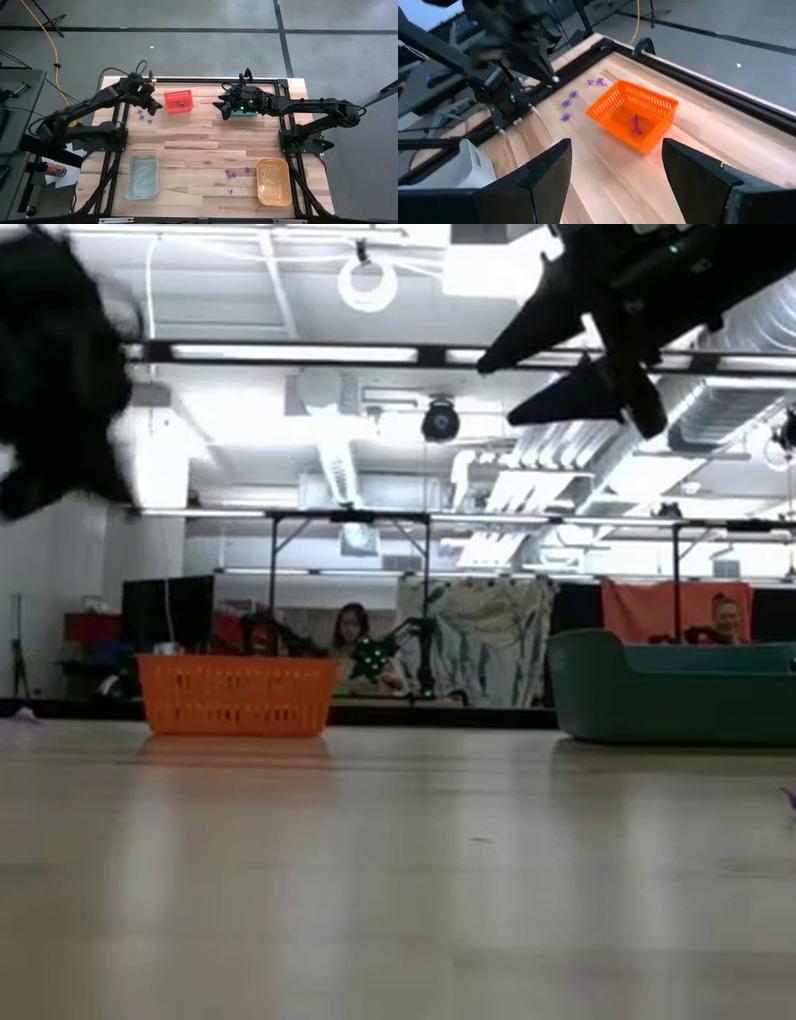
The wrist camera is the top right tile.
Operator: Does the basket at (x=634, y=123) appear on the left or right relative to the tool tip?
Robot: Right
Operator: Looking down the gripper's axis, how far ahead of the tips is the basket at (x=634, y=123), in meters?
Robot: About 0.291 meters
